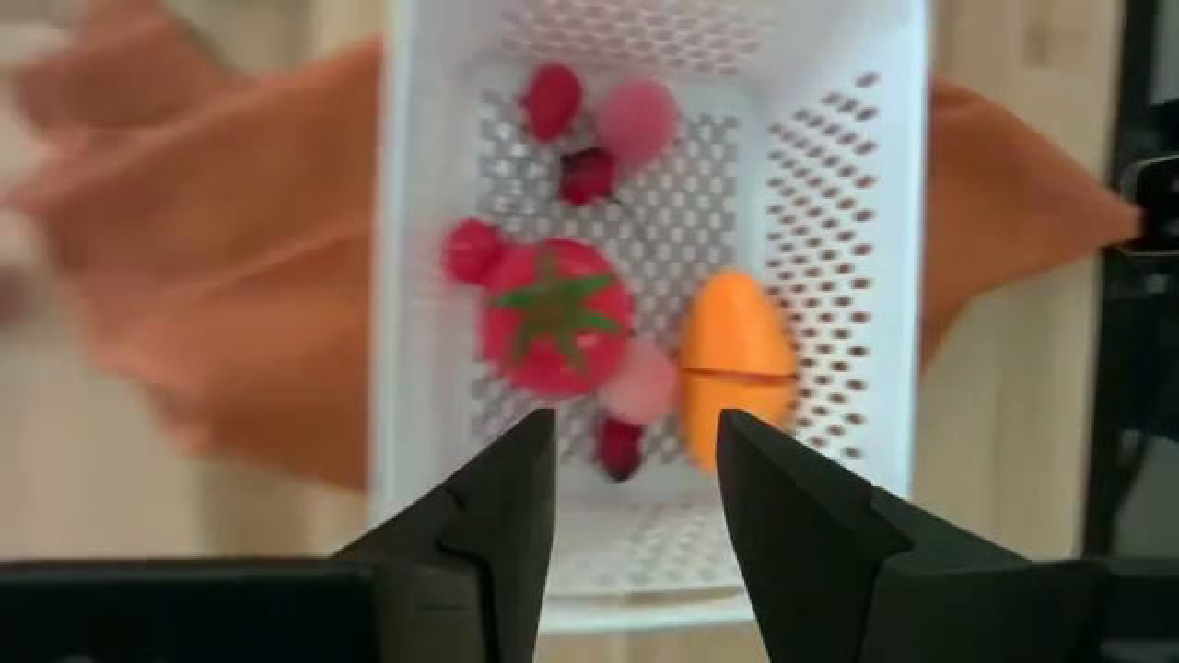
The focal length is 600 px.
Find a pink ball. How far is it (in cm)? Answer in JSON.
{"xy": [636, 396], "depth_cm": 22.0}
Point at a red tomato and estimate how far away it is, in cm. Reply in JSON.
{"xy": [559, 310], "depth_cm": 19.5}
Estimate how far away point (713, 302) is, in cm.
22.5
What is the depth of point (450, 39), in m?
0.200
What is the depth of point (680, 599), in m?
0.175
